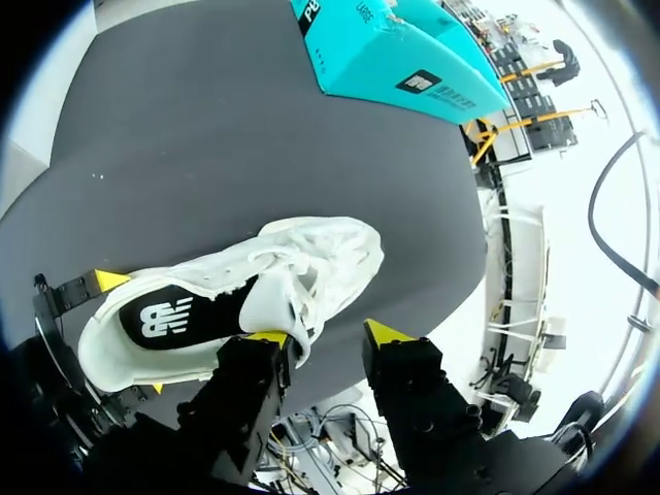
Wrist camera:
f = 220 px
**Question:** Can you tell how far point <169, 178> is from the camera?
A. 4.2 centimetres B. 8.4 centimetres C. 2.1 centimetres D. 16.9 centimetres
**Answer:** D. 16.9 centimetres

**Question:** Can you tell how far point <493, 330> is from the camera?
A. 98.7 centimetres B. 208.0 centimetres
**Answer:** B. 208.0 centimetres

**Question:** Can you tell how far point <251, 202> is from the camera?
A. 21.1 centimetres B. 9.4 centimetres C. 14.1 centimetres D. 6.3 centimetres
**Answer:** A. 21.1 centimetres

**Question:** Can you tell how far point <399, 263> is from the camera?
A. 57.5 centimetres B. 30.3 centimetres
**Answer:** B. 30.3 centimetres

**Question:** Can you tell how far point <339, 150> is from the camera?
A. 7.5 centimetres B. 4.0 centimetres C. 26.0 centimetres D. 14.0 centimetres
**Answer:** C. 26.0 centimetres

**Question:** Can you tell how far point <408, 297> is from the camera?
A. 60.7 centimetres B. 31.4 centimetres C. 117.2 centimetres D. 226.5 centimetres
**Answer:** B. 31.4 centimetres

